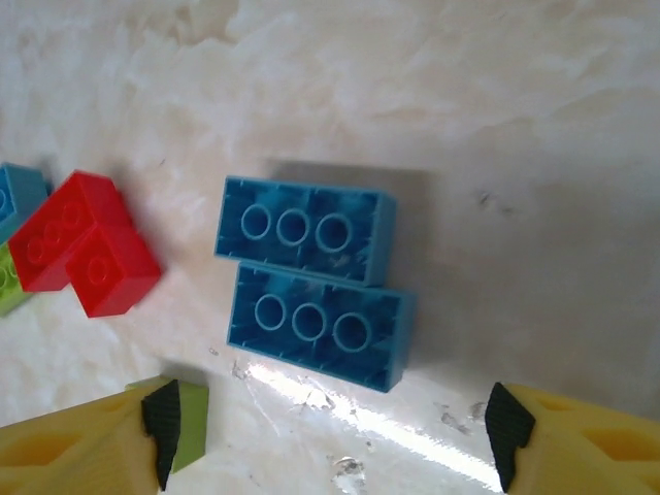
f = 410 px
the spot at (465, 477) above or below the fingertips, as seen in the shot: below
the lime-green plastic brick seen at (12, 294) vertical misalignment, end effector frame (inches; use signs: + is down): +1.9
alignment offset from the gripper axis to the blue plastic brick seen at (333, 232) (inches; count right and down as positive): +0.0, -0.6
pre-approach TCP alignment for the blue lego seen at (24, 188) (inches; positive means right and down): -6.6, -0.3
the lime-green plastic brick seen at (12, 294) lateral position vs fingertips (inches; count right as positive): -7.2
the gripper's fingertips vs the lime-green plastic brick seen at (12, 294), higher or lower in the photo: lower
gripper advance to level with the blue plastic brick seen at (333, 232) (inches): 2.5
